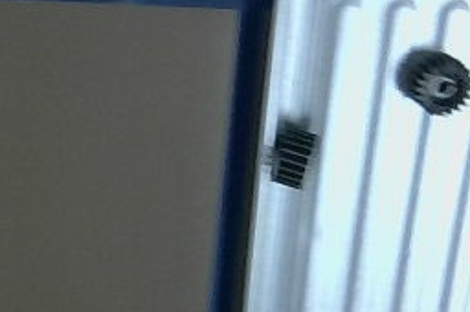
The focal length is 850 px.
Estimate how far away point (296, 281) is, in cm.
34.4
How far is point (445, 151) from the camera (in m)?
0.329
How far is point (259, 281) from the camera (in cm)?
34.0
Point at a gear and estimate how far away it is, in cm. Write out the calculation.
Position in the image: (430, 78)
Edges: (405, 57), (465, 102)
Size in the image = √((465 - 405)² + (102 - 57)²) = 75 px
Real size ≈ 2.7 cm
Depth = focal length · real size / size in the image = 850 · 2.7 / 75 = 30.6 cm
